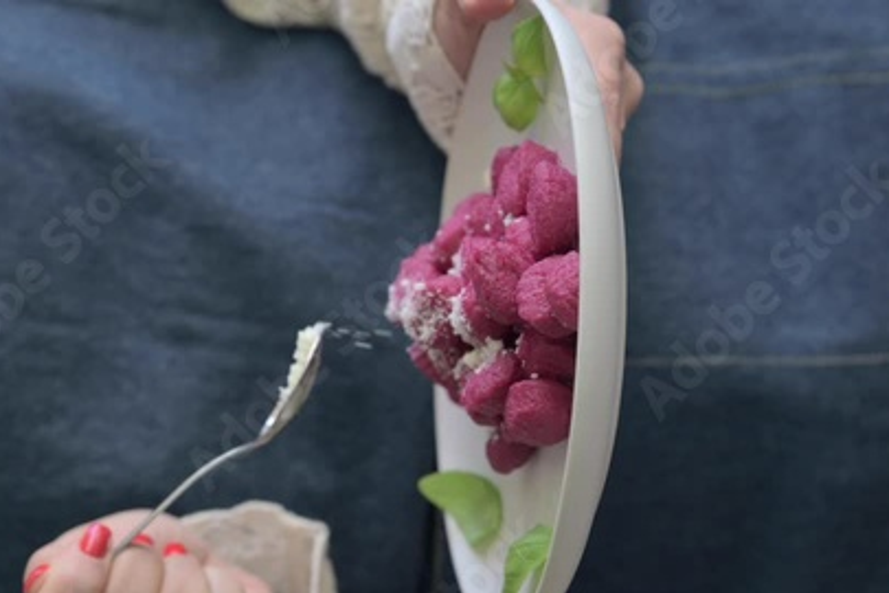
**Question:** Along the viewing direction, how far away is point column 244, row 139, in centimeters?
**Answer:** 80.2cm.

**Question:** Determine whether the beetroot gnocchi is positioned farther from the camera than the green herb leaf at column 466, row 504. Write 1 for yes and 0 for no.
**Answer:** 0

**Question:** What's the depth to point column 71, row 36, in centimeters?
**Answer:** 80.9cm.

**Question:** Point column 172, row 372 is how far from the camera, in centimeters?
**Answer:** 78.9cm.

